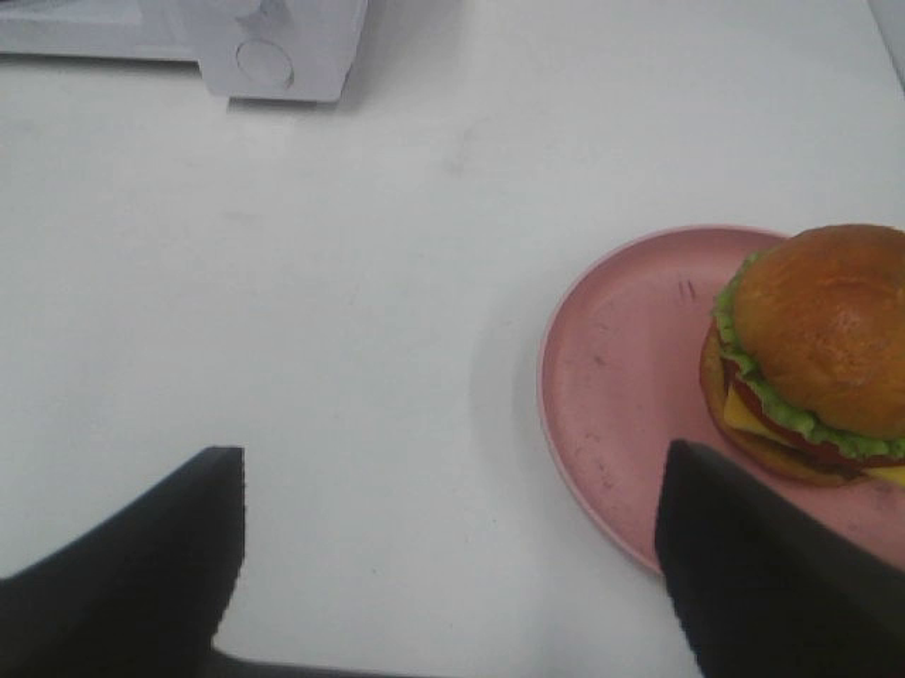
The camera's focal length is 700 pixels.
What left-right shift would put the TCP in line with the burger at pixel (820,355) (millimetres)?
156 to the right

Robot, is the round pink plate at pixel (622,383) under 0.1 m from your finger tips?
no

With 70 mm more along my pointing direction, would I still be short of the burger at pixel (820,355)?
yes

